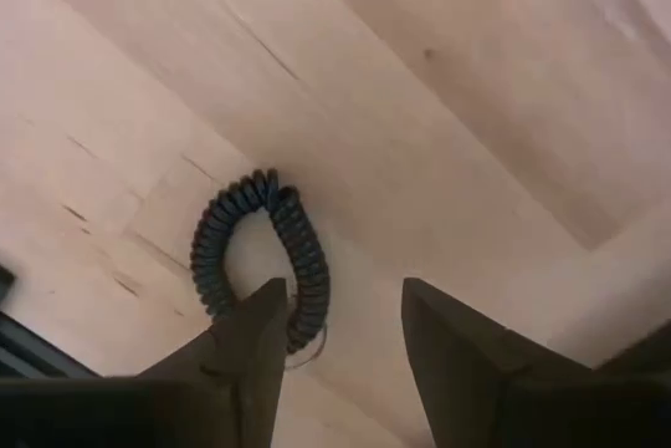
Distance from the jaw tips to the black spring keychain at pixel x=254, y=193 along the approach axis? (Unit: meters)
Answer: The remaining forward travel before the fingers are even with the black spring keychain at pixel x=254, y=193 is 0.014 meters.
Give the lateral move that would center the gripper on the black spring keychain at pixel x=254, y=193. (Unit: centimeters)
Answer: The sideways correction needed to align the end effector with the black spring keychain at pixel x=254, y=193 is 2.6 centimeters left.
